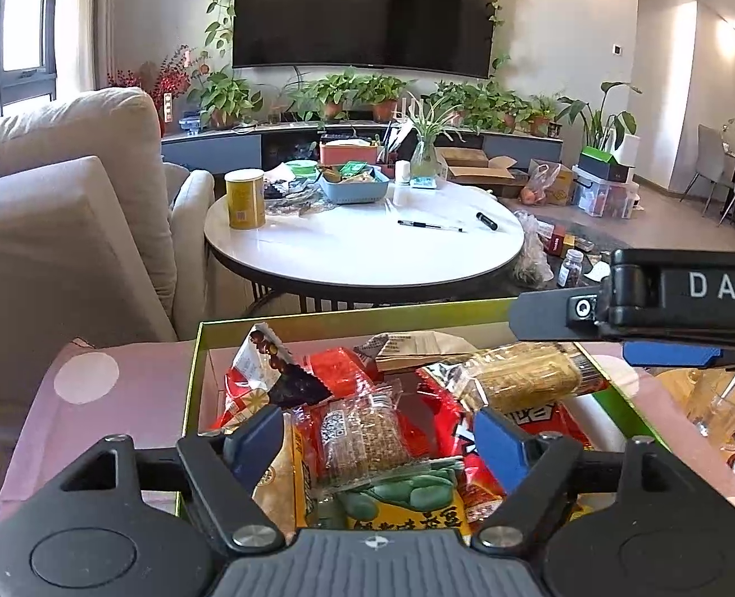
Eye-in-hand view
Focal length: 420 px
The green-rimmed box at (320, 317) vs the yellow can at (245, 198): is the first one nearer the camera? Yes
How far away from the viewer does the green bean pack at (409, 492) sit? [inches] 7.2 inches
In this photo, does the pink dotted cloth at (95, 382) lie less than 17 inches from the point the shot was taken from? Yes
